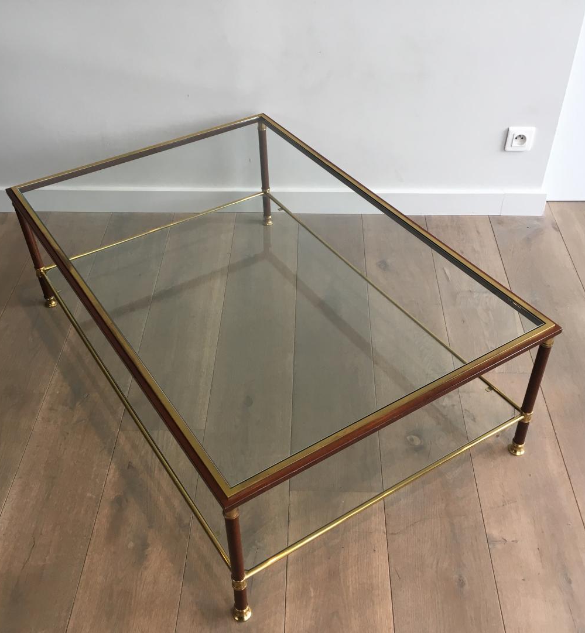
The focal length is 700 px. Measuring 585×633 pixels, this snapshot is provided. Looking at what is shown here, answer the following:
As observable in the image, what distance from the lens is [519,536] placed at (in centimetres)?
153

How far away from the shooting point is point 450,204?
7.87ft

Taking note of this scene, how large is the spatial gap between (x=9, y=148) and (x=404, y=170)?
1.32 metres

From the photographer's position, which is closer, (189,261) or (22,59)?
(189,261)

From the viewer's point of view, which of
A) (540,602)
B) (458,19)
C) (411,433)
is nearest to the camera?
(540,602)

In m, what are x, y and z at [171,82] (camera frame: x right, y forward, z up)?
(-0.37, 2.14, 0.72)

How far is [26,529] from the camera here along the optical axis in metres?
1.55

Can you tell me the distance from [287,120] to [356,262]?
717 millimetres

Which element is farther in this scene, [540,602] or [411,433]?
[411,433]

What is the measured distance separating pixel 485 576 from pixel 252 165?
4.16 ft

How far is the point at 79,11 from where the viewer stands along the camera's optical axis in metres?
2.01

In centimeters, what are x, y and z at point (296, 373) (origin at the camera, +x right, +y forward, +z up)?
(1, 148, -12)

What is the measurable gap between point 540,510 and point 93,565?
3.24 ft

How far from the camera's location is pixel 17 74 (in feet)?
7.03

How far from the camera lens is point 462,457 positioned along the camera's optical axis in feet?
5.56

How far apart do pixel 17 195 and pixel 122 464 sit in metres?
0.74

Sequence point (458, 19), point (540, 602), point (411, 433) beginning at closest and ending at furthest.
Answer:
point (540, 602), point (411, 433), point (458, 19)

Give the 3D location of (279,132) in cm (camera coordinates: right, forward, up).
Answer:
(-4, 199, 52)

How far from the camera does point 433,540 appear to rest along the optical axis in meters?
1.52

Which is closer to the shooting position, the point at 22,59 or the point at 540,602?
the point at 540,602

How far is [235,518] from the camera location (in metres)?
1.19

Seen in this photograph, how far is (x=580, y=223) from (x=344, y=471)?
1.34m

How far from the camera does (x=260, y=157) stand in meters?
2.05
